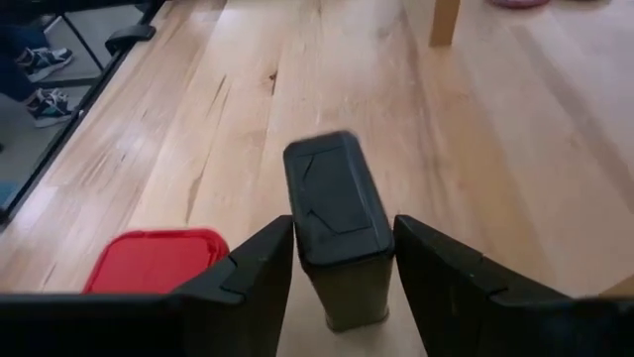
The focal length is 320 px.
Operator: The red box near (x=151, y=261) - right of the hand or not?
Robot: No
